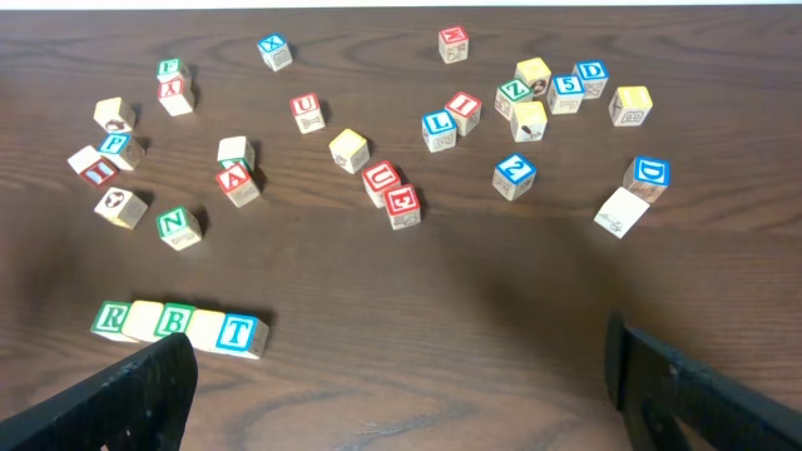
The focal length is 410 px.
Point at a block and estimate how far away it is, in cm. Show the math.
Position in the image: (624, 207)
Edge pixels: (608, 231), (634, 194)
Apparent size = √((634 − 608)² + (231 − 194)²) = 45 px
Physical size ≈ 4.1 cm
Depth = focal length × physical size / apparent size = 410 × 4.1 / 45 = 37.4 cm
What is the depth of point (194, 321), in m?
0.353
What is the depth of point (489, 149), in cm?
45.5
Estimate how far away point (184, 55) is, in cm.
58.3
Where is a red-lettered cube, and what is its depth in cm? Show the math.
Position in the image: (380, 176)
Edge pixels: (368, 191), (398, 176)
Apparent size = √((398 − 368)² + (191 − 176)²) = 34 px
Physical size ≈ 3.4 cm
Depth = focal length × physical size / apparent size = 410 × 3.4 / 34 = 41.0 cm
